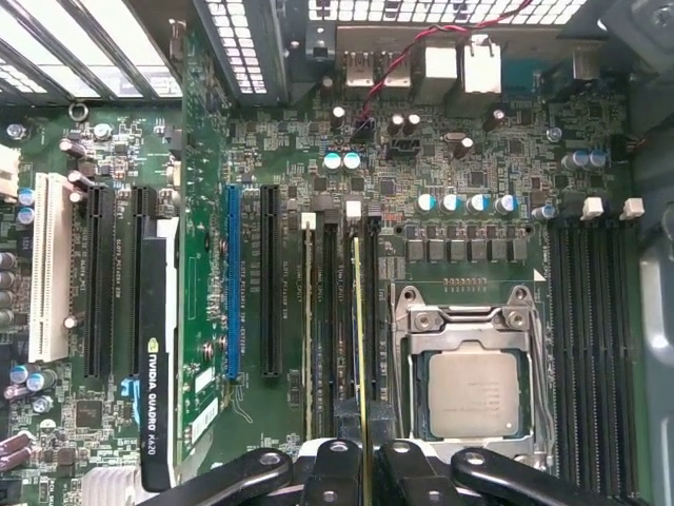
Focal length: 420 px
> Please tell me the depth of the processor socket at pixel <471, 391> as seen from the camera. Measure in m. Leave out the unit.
0.198
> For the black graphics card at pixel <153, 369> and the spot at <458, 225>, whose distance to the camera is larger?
spot at <458, 225>
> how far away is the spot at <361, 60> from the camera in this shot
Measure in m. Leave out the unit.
0.197
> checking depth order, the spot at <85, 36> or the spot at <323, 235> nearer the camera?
spot at <85, 36>
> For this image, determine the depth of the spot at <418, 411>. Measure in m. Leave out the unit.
0.199
